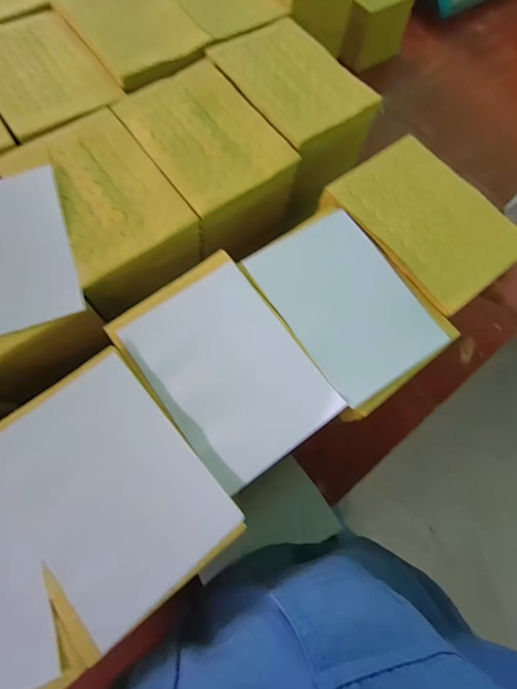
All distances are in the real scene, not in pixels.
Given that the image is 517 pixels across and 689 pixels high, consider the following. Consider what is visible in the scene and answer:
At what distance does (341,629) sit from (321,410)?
129 millimetres

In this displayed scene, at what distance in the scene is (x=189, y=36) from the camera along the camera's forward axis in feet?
1.327

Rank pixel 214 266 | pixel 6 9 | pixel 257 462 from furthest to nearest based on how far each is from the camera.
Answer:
1. pixel 6 9
2. pixel 214 266
3. pixel 257 462

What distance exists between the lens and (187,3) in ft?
1.383

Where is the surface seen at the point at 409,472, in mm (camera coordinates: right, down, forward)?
(538, 458, 1289)

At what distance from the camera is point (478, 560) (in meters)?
1.124

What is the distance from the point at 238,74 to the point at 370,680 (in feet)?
1.624

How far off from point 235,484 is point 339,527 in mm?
185

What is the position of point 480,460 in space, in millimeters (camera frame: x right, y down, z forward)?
(676, 355, 1101)

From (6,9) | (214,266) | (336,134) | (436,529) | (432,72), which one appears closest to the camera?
(214,266)

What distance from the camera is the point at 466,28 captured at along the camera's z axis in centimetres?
77.6

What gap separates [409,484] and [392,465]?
0.083 metres

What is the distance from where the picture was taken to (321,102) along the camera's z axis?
37.9cm

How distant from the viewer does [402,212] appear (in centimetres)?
33.5

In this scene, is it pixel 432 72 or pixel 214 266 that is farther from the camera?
pixel 432 72

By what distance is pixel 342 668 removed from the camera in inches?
6.43

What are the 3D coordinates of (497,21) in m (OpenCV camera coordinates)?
(0.518, -0.699, 0.783)

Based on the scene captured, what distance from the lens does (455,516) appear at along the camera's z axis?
3.860 feet

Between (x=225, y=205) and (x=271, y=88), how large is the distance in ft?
0.496

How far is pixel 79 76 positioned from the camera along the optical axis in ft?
1.250

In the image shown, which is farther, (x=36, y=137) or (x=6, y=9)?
(x=6, y=9)

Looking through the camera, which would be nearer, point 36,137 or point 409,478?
point 36,137

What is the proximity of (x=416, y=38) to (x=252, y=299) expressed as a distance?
2.716 ft
